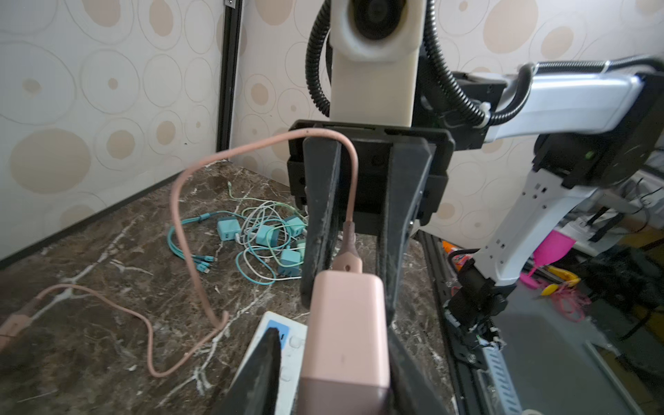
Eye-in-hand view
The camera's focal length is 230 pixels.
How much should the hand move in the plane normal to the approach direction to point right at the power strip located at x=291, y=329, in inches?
left: 2.3 in, down: 9.1 in
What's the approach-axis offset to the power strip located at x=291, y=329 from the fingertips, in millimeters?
177 mm
